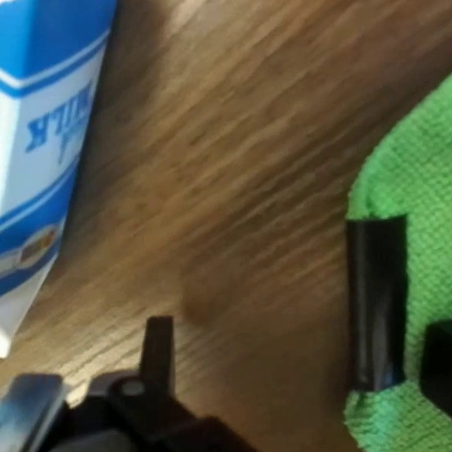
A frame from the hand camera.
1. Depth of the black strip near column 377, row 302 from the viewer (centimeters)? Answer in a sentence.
The distance from the camera to the black strip near column 377, row 302 is 14.6 cm.
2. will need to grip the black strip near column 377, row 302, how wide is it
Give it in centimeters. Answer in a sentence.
From the image, the width of the black strip near column 377, row 302 is estimated at 1.4 cm.
